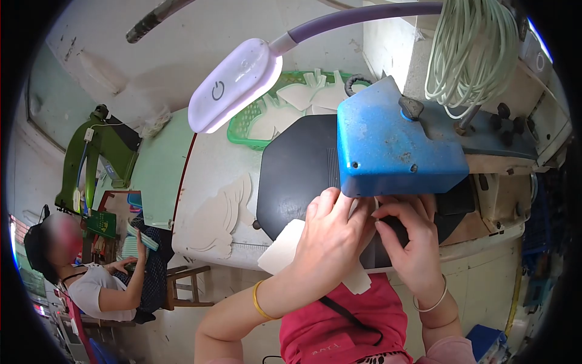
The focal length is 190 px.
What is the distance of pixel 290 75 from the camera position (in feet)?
1.596

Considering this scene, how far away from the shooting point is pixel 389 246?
172 millimetres

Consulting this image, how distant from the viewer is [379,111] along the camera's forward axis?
13.5 centimetres

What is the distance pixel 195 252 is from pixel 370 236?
434 millimetres

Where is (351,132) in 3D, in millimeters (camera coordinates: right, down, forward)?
(44, -38, 132)

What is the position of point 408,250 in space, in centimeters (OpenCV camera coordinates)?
(12.1, 7.0, 15.9)

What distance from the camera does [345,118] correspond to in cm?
13.8

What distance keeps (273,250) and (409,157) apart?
18.2cm

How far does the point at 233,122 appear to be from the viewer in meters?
0.443

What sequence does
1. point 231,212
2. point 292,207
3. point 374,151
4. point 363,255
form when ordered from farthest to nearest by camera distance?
point 231,212 → point 292,207 → point 363,255 → point 374,151

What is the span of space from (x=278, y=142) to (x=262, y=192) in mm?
81

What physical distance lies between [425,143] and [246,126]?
451 mm

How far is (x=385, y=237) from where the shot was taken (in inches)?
7.09

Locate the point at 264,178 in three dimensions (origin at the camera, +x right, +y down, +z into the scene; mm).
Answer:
(-40, -7, 261)

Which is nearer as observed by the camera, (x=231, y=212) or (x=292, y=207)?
(x=292, y=207)

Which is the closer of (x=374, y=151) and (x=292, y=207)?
(x=374, y=151)

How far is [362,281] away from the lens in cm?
19.2

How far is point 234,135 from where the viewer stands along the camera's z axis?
439 millimetres

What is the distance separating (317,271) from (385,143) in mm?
128

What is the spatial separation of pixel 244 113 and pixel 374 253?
1.481ft

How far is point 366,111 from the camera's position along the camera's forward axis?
0.451 ft

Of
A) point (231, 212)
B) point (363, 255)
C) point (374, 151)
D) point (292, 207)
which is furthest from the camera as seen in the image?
point (231, 212)
